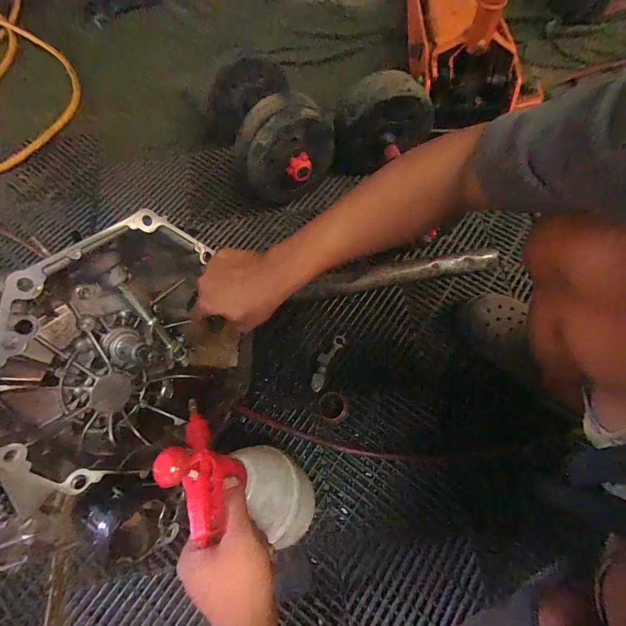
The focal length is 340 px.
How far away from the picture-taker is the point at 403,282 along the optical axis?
24.80 inches

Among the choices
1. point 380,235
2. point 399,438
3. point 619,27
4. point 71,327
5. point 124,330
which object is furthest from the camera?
point 619,27

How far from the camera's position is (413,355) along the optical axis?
0.600 m

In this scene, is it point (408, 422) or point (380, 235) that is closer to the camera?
point (380, 235)

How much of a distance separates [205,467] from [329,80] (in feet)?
3.422

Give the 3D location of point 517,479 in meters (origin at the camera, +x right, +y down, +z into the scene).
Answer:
(0.298, 0.243, 0.493)

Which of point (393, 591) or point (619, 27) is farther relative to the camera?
point (619, 27)

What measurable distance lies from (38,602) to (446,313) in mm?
773

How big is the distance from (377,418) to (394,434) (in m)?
0.036

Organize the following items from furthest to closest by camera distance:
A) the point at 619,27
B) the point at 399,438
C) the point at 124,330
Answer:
the point at 619,27 > the point at 399,438 > the point at 124,330

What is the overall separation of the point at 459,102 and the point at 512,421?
1.966ft

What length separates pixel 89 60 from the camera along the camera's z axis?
3.503 feet

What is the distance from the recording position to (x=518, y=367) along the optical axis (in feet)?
1.803

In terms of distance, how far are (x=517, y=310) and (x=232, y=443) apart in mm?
515

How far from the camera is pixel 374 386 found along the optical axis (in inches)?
23.04

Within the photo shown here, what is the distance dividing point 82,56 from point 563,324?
1467mm

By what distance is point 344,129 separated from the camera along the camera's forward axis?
23.78 inches

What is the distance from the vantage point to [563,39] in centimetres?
82.3

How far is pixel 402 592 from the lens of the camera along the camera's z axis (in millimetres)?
478

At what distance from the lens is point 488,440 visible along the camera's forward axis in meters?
0.525

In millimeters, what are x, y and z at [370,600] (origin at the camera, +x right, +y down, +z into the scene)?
(81, 406, 478)

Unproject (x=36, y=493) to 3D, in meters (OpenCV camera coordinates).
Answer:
(-0.277, 0.181, 0.339)

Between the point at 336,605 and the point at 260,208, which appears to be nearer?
the point at 336,605
